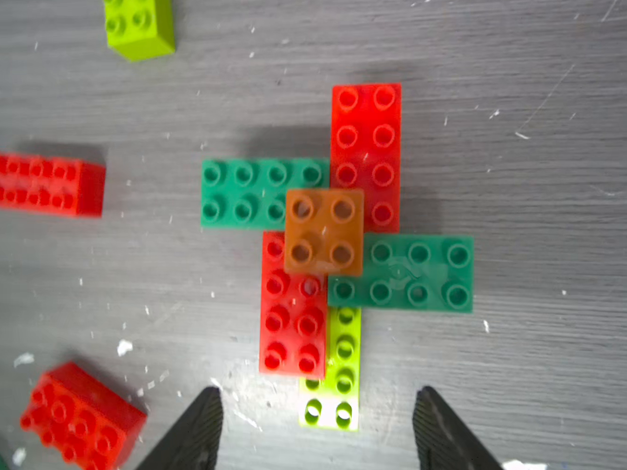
| deeper object, the lime brick at <346, 356> vs the orange square brick at <323, 231> | lime brick |
| width (the orange square brick at <323, 231>) (mm) | 32 |
